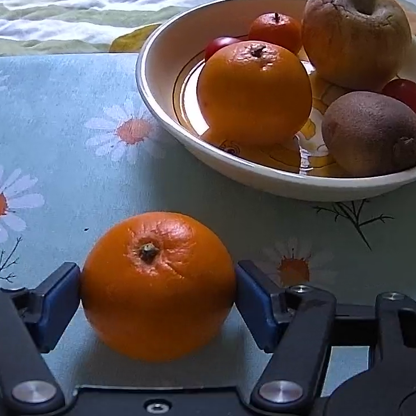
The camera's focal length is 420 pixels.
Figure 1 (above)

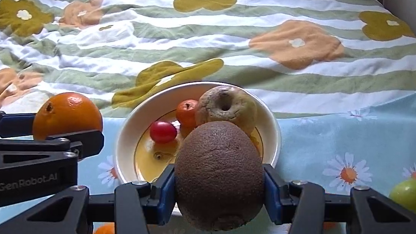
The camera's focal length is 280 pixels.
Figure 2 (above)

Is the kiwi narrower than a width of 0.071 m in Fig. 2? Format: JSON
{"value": true}
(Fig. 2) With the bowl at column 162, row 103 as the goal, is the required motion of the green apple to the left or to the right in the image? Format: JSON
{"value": "left"}
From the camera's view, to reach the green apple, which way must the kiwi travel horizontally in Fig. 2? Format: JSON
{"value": "right"}
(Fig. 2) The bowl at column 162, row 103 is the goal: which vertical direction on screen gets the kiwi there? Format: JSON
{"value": "up"}
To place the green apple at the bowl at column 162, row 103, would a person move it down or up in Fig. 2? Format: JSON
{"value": "up"}
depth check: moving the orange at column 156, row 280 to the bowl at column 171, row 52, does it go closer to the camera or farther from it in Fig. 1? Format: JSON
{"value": "farther"}
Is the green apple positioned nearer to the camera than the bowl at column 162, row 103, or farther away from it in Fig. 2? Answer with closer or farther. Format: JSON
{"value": "closer"}
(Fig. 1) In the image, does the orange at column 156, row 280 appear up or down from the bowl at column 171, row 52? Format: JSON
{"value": "down"}
